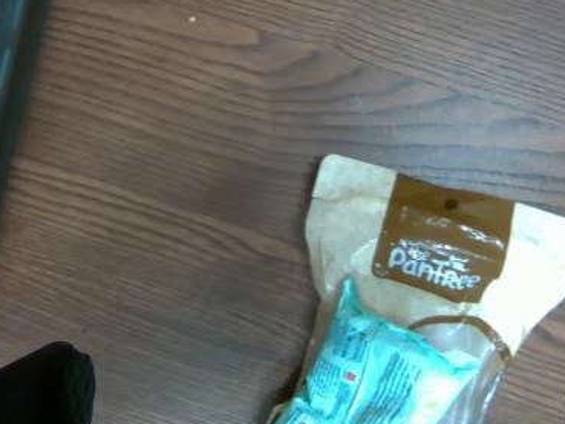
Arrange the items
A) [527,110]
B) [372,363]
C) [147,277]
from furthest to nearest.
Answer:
[147,277] > [527,110] > [372,363]

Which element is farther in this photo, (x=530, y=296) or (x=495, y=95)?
(x=495, y=95)

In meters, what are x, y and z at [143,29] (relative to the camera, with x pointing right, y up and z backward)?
(-0.089, 0.118, -0.326)

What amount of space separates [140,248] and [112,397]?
10.1 centimetres

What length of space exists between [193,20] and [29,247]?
18.3 cm

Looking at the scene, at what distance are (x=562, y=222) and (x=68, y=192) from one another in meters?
0.307

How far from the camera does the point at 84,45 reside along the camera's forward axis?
1.084 feet

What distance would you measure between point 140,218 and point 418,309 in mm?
185

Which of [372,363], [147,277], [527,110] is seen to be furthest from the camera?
[147,277]

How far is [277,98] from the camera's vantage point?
1.045ft

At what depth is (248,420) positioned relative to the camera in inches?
13.13

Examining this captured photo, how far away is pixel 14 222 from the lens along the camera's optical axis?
342 millimetres

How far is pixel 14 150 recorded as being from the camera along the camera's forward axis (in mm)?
339

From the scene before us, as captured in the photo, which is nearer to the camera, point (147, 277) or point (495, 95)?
point (495, 95)

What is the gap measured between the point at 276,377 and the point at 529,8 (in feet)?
0.942

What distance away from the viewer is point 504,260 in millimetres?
265

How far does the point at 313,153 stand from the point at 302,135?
0.014m

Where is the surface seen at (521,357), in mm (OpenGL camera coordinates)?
(155, -94, -311)

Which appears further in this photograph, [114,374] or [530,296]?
[114,374]

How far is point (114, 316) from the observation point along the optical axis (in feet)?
1.112

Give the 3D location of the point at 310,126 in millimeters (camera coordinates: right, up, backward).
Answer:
(18, 55, -317)

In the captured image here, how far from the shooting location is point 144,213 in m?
0.332

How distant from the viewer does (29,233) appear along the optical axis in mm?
342
